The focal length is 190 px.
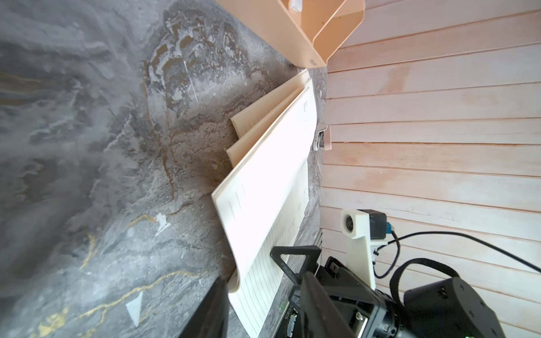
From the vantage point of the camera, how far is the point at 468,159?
47.5 cm

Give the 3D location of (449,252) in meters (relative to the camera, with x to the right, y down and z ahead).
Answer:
(0.484, 0.213, 0.527)

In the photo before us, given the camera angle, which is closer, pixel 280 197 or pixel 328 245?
pixel 280 197

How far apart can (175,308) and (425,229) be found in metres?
0.645

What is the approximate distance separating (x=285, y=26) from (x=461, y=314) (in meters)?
0.320

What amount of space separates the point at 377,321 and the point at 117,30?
0.941 ft

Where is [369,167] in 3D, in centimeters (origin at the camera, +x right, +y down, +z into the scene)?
(29.0, -0.3, 57.1)

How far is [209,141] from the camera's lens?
0.158 metres

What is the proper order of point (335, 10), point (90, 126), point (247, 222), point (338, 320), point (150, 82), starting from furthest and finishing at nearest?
point (335, 10), point (247, 222), point (150, 82), point (90, 126), point (338, 320)

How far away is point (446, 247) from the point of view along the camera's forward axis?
1.734 feet

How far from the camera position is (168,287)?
0.434 feet

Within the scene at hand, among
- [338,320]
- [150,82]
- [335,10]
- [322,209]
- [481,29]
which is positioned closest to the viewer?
[338,320]

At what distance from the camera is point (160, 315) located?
0.128 meters

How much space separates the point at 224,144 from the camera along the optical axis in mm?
175

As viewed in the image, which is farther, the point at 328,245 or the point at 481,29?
the point at 328,245

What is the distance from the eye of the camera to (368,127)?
0.552m

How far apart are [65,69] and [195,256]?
0.432 ft

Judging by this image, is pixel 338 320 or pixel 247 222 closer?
pixel 338 320

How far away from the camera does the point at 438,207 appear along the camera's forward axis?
51.9cm

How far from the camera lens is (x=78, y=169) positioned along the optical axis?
3.36 inches

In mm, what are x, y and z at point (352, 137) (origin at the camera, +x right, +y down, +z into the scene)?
(241, -86, 574)

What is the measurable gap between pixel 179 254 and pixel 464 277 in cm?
73.4

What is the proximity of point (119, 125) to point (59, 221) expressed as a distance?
4.9cm
